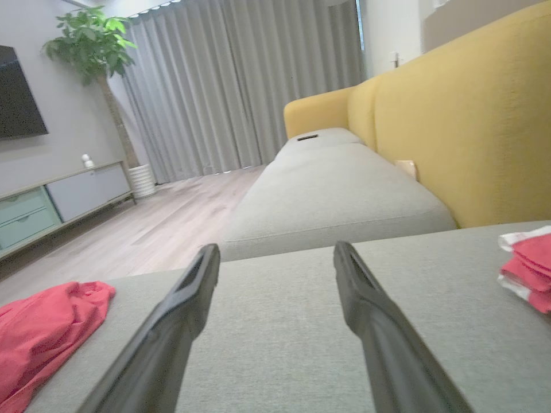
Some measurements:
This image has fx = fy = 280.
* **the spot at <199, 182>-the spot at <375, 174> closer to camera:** The spot at <375, 174>
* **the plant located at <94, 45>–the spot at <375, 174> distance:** 3.26 meters
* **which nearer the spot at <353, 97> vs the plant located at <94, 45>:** The spot at <353, 97>
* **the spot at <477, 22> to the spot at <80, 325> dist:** 1.44 meters
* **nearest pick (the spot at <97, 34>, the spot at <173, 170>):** The spot at <97, 34>
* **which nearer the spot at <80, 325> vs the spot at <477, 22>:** The spot at <80, 325>
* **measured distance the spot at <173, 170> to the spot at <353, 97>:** 2.80 meters
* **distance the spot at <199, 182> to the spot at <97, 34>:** 1.76 meters
